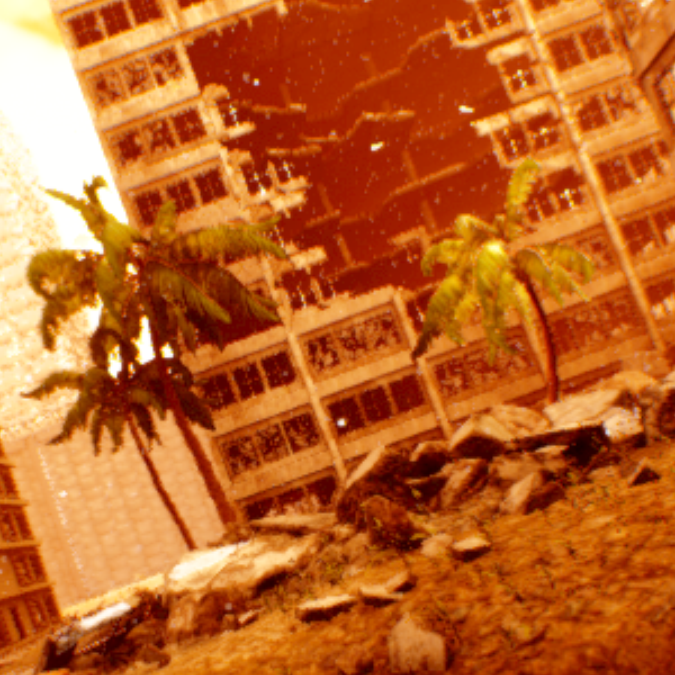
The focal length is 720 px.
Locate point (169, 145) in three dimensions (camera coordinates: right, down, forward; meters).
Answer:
(-8.58, -9.19, 38.14)

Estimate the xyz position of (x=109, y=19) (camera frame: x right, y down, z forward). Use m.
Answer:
(-11.39, -15.01, 38.26)

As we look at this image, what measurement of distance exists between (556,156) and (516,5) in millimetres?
7184

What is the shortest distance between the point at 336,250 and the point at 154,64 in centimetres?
1382

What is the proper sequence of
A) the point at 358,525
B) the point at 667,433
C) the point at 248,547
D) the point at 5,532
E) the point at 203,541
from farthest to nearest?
1. the point at 203,541
2. the point at 5,532
3. the point at 248,547
4. the point at 358,525
5. the point at 667,433

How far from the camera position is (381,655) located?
4.98 metres

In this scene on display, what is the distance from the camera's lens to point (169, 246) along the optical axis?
2106 centimetres

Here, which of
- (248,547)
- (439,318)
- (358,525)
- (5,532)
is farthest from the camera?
(5,532)

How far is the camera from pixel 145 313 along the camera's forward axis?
22.4 m

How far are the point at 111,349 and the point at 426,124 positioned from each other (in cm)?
3134

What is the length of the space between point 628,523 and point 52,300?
56.7ft

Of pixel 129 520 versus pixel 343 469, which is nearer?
pixel 343 469

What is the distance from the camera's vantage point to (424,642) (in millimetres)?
4665

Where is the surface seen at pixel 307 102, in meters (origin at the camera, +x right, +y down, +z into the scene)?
(-2.11, -13.33, 46.68)

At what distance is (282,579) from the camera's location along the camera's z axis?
9.33m

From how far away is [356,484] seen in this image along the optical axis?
1061cm

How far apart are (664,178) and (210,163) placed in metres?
20.5

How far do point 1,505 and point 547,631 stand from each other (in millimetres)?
48428

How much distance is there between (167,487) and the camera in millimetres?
74301

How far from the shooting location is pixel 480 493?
963 cm

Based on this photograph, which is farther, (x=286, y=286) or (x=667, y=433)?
(x=286, y=286)

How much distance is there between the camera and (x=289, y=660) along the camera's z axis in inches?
212

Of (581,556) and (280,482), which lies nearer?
(581,556)
